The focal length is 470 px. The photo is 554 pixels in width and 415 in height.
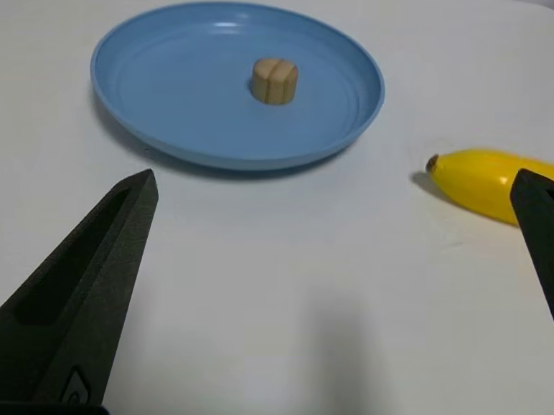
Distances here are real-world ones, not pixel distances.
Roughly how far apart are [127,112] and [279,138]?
0.099 m

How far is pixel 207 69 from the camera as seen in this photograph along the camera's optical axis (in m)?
0.352

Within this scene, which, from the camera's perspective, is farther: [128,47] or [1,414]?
[128,47]

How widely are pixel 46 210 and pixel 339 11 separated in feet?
1.169

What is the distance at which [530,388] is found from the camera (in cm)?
20.9

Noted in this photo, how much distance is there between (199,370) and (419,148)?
216 millimetres

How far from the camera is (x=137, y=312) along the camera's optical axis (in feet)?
0.709

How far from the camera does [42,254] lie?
0.232 meters

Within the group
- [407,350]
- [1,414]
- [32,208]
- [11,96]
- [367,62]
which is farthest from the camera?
[367,62]

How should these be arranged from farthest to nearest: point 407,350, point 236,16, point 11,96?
point 236,16 > point 11,96 > point 407,350

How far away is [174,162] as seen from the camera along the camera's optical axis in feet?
0.948

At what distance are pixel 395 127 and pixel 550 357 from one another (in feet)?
0.607

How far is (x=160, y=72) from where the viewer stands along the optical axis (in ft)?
1.123

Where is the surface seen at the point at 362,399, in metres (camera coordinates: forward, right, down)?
(0.198, 0.037, 0.082)

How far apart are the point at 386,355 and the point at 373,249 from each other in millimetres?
62

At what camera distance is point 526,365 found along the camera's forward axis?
217mm

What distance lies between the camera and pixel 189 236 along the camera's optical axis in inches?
9.84

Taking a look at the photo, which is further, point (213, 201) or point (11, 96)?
point (11, 96)

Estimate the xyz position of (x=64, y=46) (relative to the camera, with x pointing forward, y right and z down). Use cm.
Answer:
(36.8, -16.6, -12.7)

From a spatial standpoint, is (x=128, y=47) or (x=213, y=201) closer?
(x=213, y=201)

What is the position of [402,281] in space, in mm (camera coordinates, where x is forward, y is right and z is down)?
(244, 67, 39)

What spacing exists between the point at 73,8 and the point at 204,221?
278 mm

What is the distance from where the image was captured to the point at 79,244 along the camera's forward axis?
91mm
